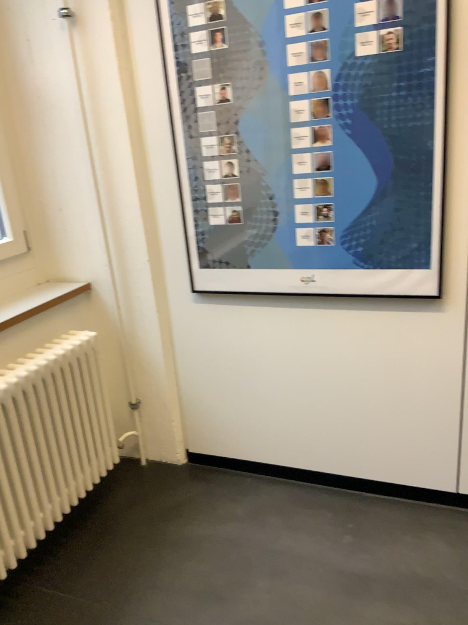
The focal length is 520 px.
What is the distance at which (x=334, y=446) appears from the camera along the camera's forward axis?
2.09 m

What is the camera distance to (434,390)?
6.07 feet

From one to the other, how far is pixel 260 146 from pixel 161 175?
0.42 metres

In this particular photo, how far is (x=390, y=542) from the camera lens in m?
1.85

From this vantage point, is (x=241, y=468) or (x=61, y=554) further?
(x=241, y=468)

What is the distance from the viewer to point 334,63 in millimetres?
1615

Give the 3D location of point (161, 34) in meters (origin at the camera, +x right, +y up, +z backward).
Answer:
(-0.25, 0.94, -1.81)

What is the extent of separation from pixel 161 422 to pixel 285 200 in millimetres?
1161

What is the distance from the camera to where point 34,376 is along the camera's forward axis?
1739 mm

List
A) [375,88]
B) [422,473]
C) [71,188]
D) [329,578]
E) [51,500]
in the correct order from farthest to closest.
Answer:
[71,188] > [422,473] > [51,500] > [329,578] > [375,88]

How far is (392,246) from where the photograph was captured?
1.73m

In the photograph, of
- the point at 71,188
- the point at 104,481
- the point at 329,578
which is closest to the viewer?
the point at 329,578

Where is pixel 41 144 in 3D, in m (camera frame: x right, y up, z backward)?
(-0.77, 0.65, -2.11)

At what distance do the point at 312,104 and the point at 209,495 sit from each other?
1560 mm

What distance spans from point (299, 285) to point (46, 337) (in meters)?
0.98

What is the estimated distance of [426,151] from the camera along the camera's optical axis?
5.24ft

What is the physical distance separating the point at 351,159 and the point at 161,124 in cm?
71

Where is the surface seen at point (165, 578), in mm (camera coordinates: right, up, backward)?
(-229, -928, -1774)

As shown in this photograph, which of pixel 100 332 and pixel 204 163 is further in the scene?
pixel 100 332

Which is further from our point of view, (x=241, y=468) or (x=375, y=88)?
(x=241, y=468)

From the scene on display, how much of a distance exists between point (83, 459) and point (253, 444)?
70 cm

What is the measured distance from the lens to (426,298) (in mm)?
1749

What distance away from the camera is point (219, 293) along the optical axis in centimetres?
204
